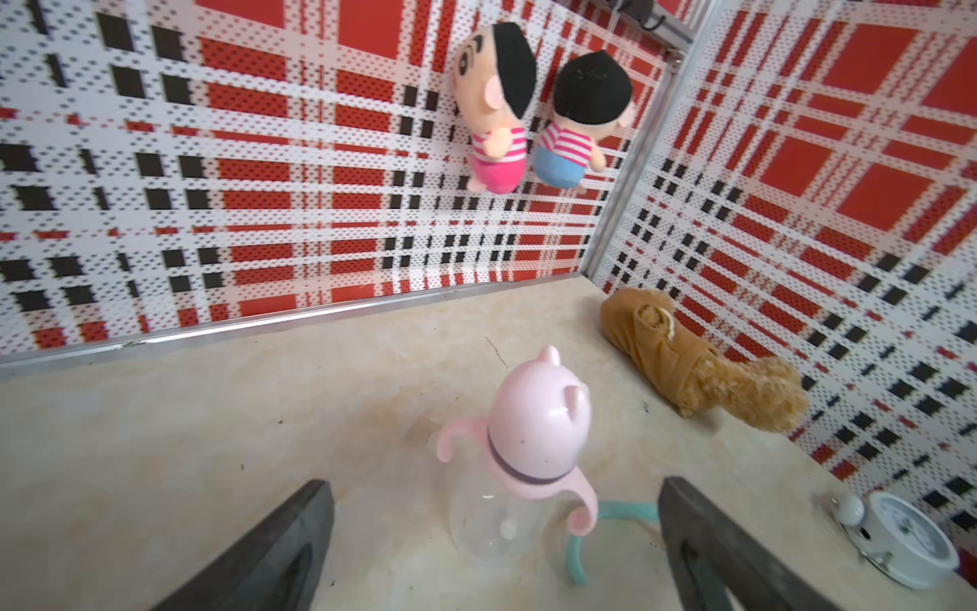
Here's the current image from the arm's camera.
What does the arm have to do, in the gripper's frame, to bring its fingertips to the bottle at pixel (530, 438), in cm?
right 2.3; down 7.5; forward 8.9
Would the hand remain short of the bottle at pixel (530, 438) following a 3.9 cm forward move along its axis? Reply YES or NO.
YES.
